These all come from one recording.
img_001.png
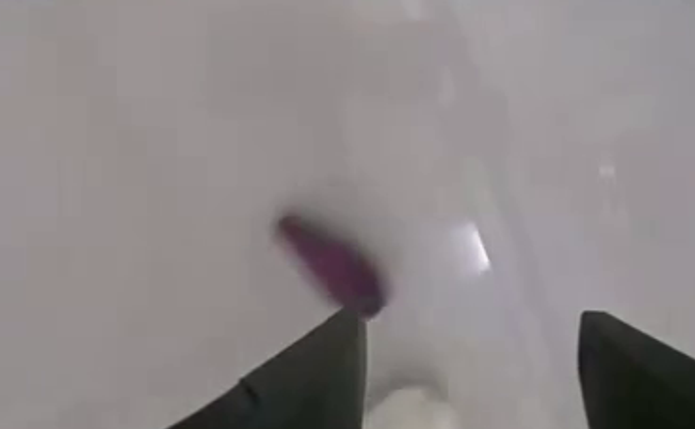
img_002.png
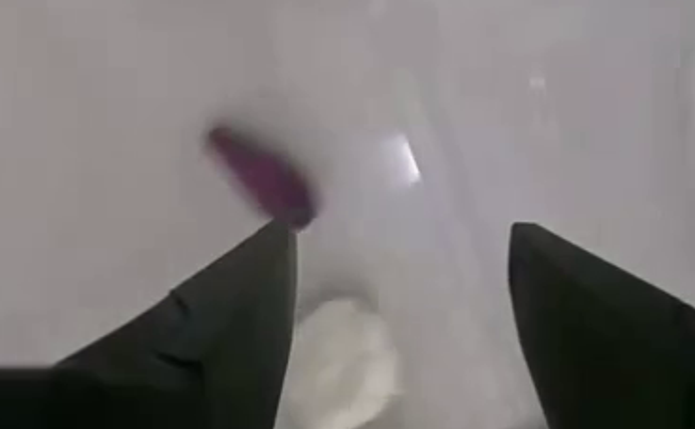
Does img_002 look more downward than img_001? yes
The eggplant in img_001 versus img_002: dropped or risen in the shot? dropped
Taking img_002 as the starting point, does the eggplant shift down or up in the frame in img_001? down
